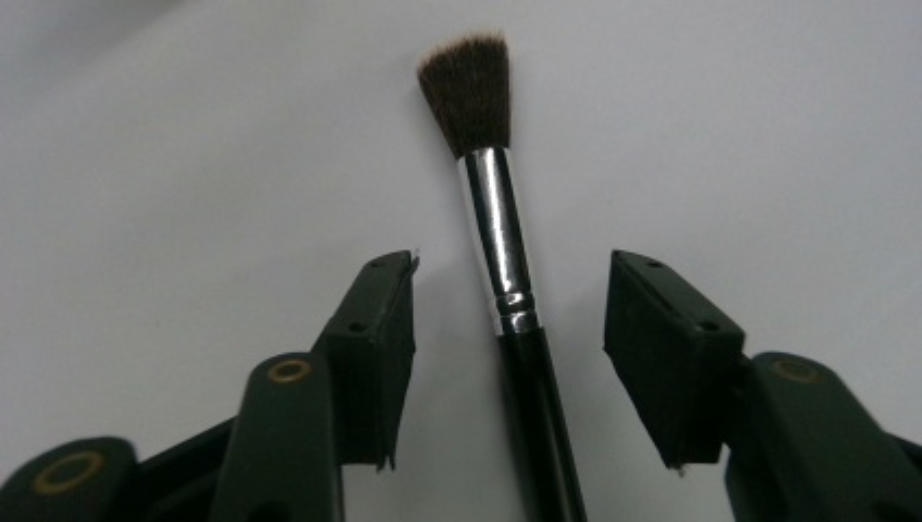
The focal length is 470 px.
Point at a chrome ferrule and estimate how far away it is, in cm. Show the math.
Position in the image: (486, 166)
Endpoints: (482, 148), (515, 330)
Span in the image = √((515 − 482)² + (330 − 148)²) = 185 px
Physical span ≈ 4.7 cm
Distance = focal length × physical span ÷ span in the image = 470 × 4.7 ÷ 185 = 11.9 cm
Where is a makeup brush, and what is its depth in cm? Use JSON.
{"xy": [462, 72], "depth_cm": 12.4}
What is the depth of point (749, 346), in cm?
12.0
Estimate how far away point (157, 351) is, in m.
0.121
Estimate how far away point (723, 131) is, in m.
0.130
